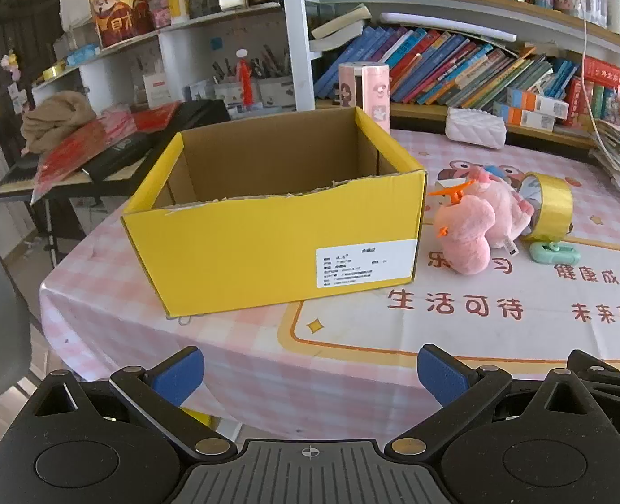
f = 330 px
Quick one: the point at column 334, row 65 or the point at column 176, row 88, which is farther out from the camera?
The point at column 176, row 88.
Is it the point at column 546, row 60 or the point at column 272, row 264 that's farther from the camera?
The point at column 546, row 60.
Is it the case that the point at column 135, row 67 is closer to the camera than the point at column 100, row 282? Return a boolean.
False
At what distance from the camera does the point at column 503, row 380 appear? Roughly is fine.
79 millimetres.
